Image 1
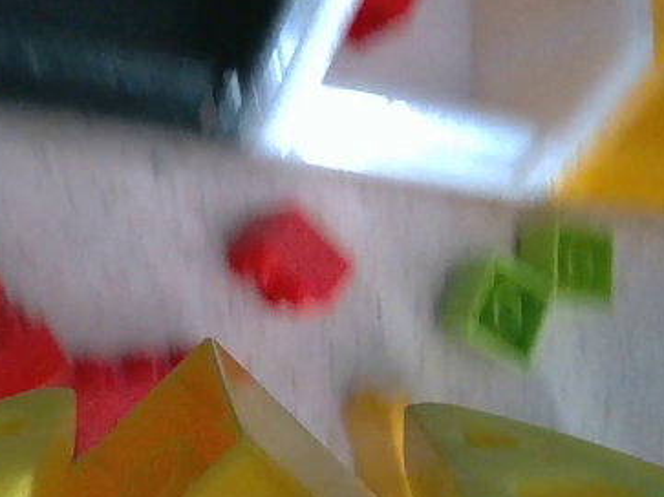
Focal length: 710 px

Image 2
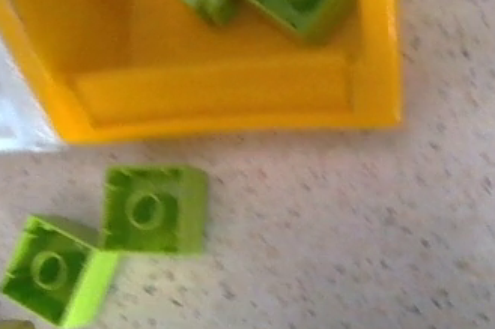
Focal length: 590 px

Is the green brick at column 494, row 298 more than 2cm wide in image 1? yes
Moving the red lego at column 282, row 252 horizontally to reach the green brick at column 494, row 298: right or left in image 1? right
